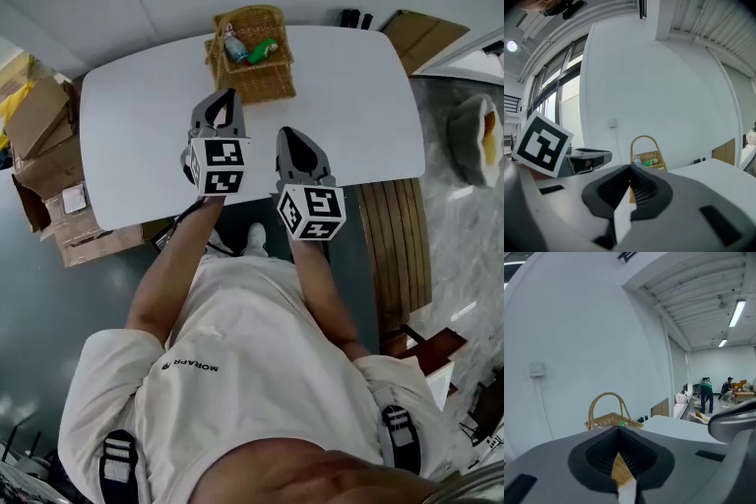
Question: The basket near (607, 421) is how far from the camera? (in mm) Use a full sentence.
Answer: As far as I can tell, the basket near (607, 421) is 371 mm from the camera.

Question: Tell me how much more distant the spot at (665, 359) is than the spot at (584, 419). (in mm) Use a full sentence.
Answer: The distance from the camera to the spot at (665, 359) exceeds that to the spot at (584, 419) by 1093 mm.

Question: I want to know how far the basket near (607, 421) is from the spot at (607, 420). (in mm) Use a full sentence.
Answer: The 3D distance between the basket near (607, 421) and the spot at (607, 420) comes to 3 mm.

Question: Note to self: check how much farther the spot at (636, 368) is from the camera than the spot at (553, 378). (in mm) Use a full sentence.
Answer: Along the viewing axis, the spot at (636, 368) lies beyond the spot at (553, 378) by 538 mm.

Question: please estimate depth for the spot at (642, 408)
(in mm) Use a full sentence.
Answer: In this image, the depth of the spot at (642, 408) is roughly 958 mm.

